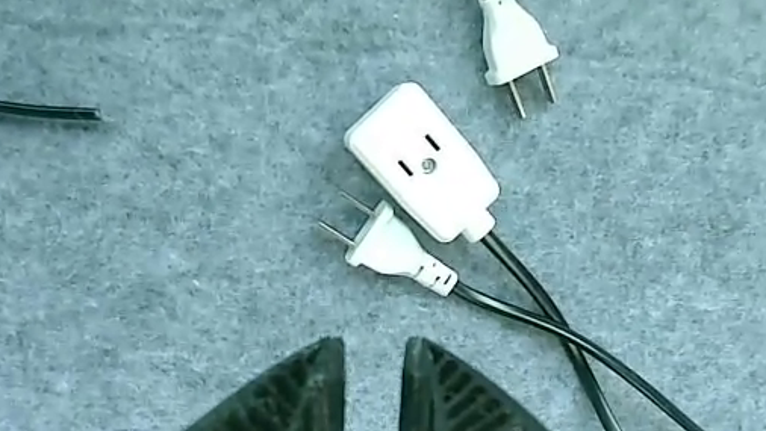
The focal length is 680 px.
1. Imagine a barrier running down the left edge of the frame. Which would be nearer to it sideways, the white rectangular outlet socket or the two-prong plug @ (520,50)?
the white rectangular outlet socket
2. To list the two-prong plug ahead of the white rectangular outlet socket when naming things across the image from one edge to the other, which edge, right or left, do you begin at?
right
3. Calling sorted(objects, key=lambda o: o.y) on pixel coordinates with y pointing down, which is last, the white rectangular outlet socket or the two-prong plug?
the white rectangular outlet socket
